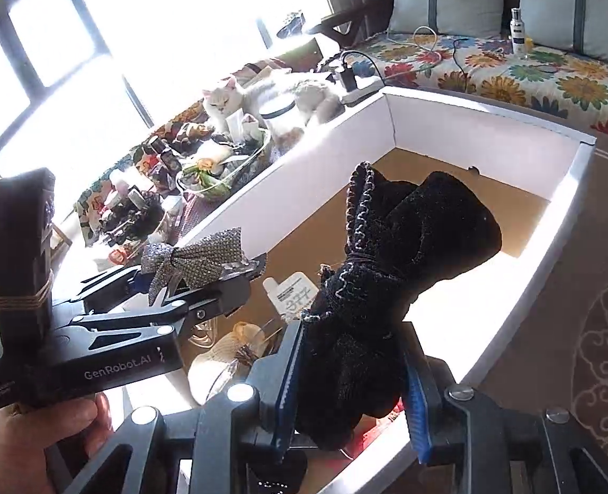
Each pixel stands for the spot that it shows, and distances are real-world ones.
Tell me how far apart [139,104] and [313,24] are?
6.919ft

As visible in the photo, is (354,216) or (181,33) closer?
(354,216)

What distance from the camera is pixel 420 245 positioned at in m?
0.112

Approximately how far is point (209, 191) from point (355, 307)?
632mm

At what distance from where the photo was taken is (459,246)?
0.108 meters

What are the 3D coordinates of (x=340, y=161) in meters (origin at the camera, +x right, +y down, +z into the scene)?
(0.049, -0.119, 0.445)

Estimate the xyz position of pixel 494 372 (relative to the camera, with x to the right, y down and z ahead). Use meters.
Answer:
(0.162, 0.110, 0.232)

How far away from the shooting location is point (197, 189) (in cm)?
70.7

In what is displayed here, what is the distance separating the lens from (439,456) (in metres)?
0.059

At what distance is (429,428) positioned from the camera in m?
0.065

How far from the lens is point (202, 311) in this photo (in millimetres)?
181

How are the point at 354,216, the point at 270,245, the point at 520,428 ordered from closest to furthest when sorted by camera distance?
the point at 520,428 → the point at 354,216 → the point at 270,245

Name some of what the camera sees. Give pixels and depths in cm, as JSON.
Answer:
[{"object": "black velvet bow", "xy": [395, 254], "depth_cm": 11.7}]

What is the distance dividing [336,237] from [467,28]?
3.901 feet

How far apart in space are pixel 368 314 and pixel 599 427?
253 millimetres

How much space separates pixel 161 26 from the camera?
228.9 centimetres

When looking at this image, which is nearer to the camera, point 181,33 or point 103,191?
point 103,191

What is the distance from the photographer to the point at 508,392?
21.6cm
